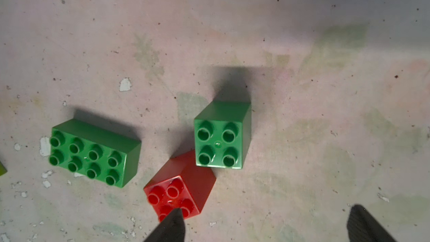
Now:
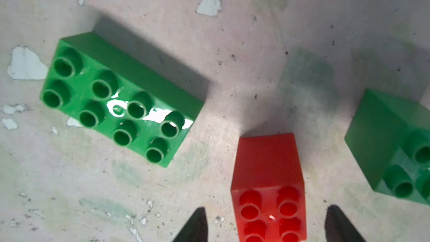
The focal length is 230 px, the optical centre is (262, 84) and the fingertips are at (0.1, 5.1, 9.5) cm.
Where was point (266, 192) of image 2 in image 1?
[163, 185]
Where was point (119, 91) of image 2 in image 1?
[85, 147]
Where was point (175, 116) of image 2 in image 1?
[115, 153]
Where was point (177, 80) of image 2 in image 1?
[122, 132]
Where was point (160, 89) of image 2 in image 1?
[106, 140]
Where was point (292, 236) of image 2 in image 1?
[184, 210]
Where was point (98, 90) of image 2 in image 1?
[73, 149]
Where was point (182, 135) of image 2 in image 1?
[123, 164]
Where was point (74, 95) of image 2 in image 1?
[65, 156]
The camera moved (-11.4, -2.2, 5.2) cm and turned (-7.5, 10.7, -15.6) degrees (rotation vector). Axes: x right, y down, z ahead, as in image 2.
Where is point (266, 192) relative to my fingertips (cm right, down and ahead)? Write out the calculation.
Match in image 1: (163, 185)
Lens distortion: small
Without the rotation = (163, 185) rotated by (7.5, -10.7, 15.6) degrees = (91, 123)
Parallax in x = 91 - 266 = -175 px
Pixels from centre = 91 - 262 = -171 px
Depth = (focal length * move right - pixels from centre * move ahead) / parallax = (230 * (-11.4) - (-171) * 5.2) / (-175) = (-2622 - (-889.2)) / (-175) = -1732.8 / (-175) = 9.9 cm
Right of the camera ≈ 0.2 cm
Down from the camera ≈ 4.3 cm
Offset = (right, down, depth) - fingertips = (0.2, 4.3, 9.9) - (0.1, 5.1, 9.5) = (0.1, -0.8, 0.4) cm
Would closing now pinch that exact spot? maybe
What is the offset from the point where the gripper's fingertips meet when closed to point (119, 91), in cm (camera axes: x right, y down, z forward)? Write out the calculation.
Match in image 1: (85, 147)
Lens distortion: small
Without the rotation = (85, 147) rotated by (7.5, -10.7, 15.6) degrees = (-1, 60)
Parallax in x = -1 - 119 = -120 px
Pixels from centre = -1 - 262 = -263 px
Depth = (focal length * move right - pixels from centre * move ahead) / parallax = (230 * (-11.4) - (-263) * 5.2) / (-120) = (-2622 - (-1367.6)) / (-120) = -1254.4 / (-120) = 10.5 cm
Right of the camera = (x - centre x) * depth / focal length = (119 - 262) * 10.5 / 230 = -6.5 cm
Down from the camera = (y - centre y) * depth / focal length = (91 - 84) * 10.5 / 230 = 0.3 cm
Offset = (right, down, depth) - fingertips = (-6.5, 0.3, 10.5) - (0.1, 5.1, 9.5) = (-6.6, -4.8, 1.0) cm
Would closing now pinch that exact spot? no
